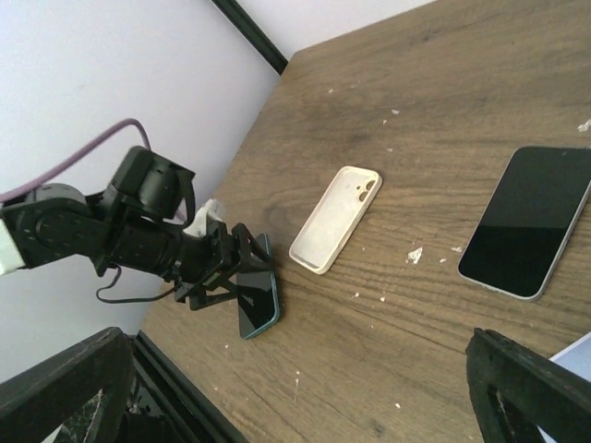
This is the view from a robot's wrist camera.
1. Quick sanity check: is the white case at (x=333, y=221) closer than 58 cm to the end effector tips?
Yep
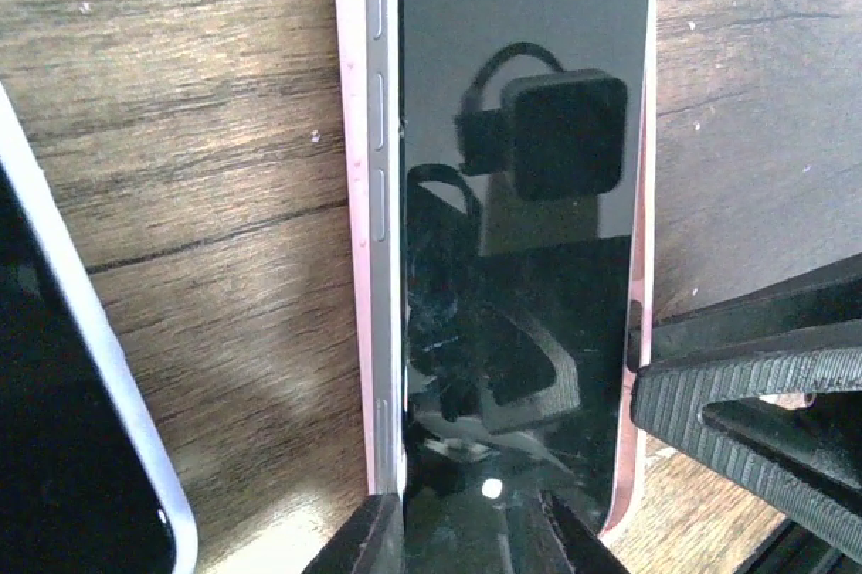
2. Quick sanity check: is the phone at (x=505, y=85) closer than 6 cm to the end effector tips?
Nope
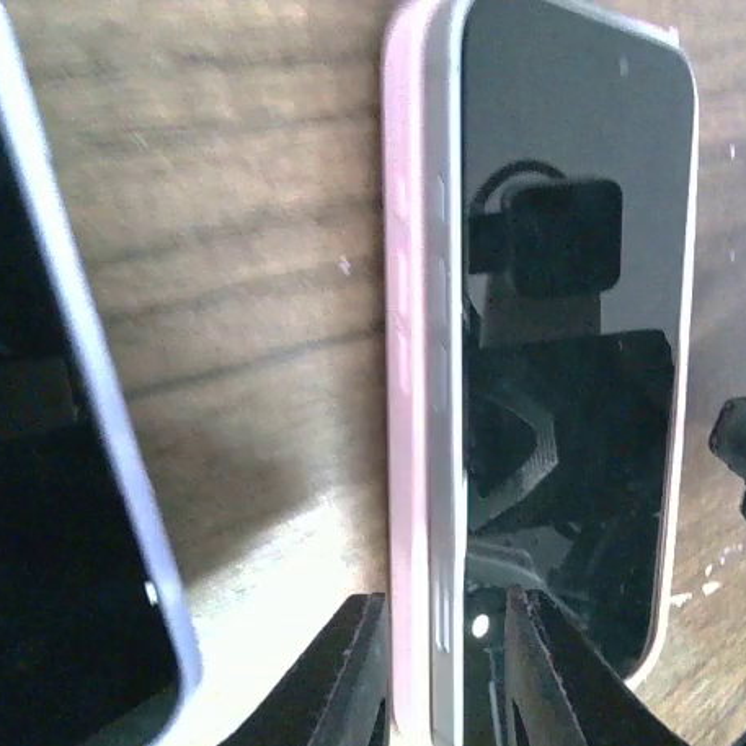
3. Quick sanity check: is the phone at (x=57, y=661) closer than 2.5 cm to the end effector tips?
Nope
